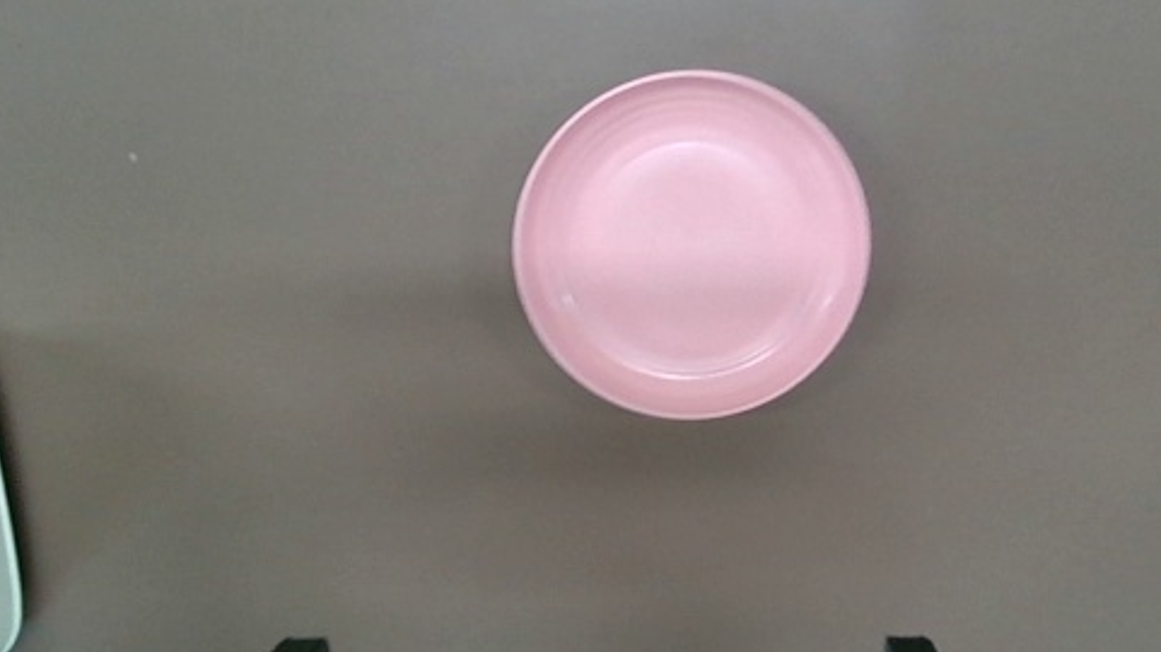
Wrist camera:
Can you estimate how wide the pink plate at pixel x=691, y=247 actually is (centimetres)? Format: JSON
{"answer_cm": 20.0}

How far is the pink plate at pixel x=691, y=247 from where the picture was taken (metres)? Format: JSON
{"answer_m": 0.543}

